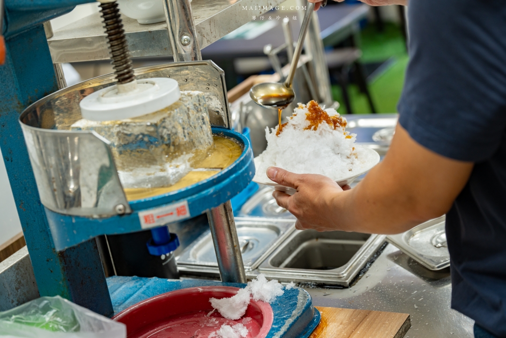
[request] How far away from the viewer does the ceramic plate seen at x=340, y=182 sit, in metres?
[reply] 1.351 m
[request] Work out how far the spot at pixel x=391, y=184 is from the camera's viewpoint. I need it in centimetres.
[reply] 100.3 cm
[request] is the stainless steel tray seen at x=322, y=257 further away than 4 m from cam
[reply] No
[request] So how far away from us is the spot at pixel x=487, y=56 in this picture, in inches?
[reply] 35.0 in
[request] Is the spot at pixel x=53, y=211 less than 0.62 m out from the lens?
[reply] No
